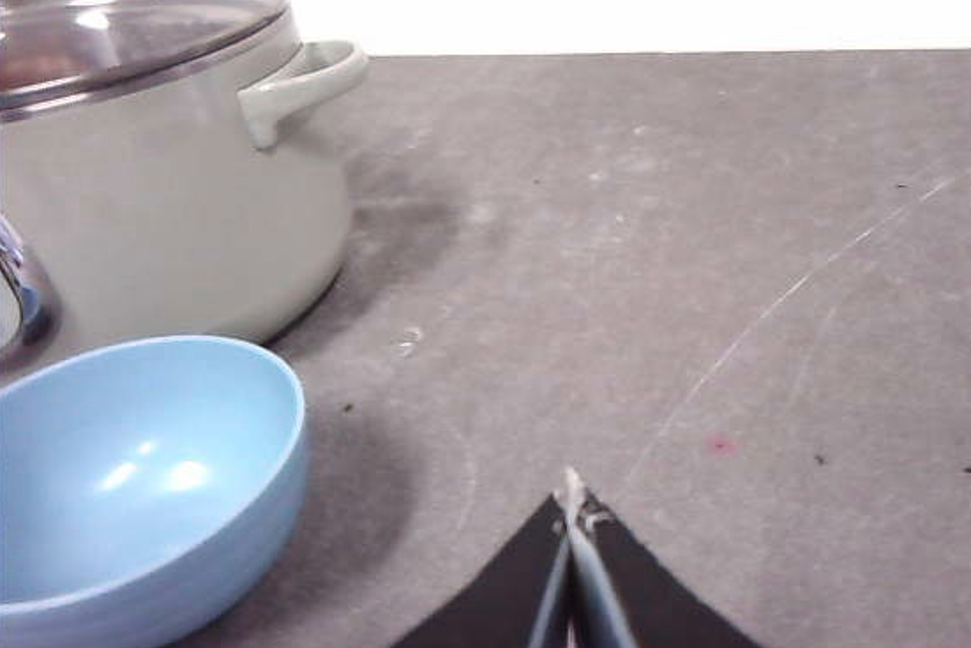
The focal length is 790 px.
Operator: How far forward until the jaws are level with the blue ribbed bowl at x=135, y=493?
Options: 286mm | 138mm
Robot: 138mm
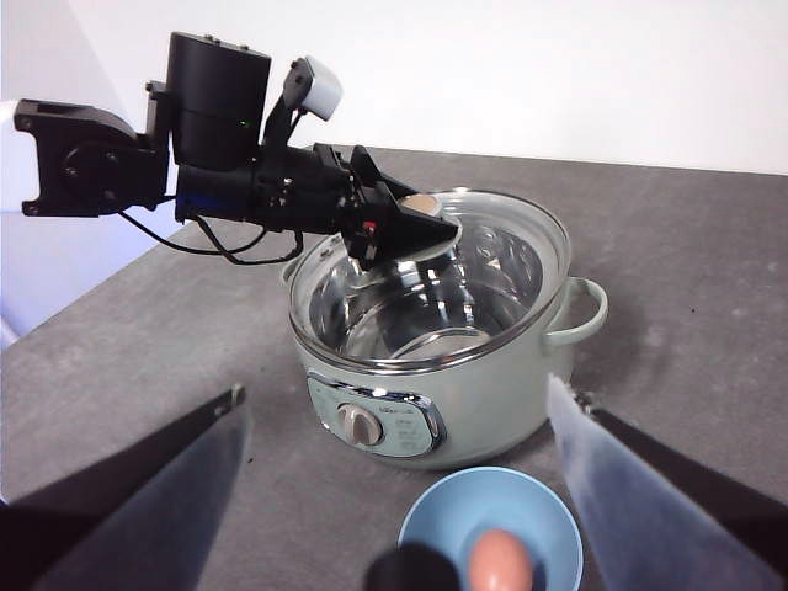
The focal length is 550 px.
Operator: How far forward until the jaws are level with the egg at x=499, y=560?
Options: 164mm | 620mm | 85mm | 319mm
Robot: 164mm
